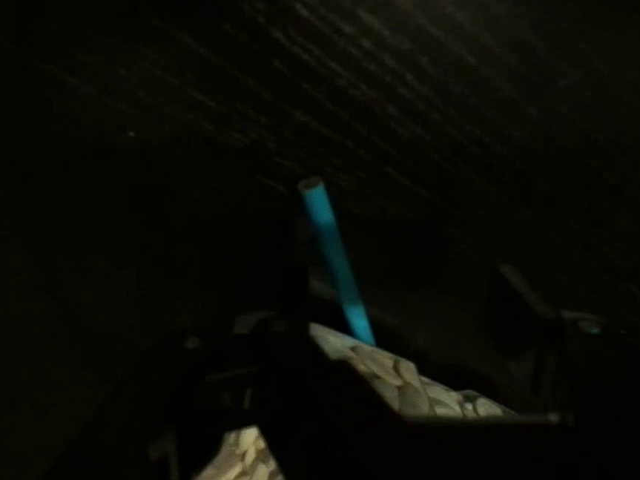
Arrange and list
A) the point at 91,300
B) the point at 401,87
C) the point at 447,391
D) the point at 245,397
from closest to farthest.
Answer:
the point at 245,397 → the point at 401,87 → the point at 91,300 → the point at 447,391

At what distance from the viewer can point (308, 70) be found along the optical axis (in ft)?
0.463

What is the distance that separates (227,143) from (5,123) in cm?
5.5

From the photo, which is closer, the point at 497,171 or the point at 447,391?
the point at 497,171

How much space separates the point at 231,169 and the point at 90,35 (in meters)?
0.048

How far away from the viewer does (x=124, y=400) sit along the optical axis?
0.317ft

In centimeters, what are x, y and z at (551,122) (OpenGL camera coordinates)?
(6.9, 3.5, -16.5)

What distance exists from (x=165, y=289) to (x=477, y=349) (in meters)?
0.124

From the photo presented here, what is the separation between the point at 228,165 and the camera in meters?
0.152

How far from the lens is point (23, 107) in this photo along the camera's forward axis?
13.2 cm

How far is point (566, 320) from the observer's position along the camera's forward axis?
132 millimetres

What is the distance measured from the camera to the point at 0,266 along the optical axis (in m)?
0.156

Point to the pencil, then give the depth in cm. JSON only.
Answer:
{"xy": [340, 266], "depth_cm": 17.4}

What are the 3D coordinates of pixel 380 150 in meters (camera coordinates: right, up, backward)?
(0.018, 0.026, -0.159)

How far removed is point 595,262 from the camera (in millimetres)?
203

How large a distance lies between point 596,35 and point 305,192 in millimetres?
90

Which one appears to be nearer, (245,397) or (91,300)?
(245,397)

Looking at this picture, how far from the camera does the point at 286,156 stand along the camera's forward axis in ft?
0.504
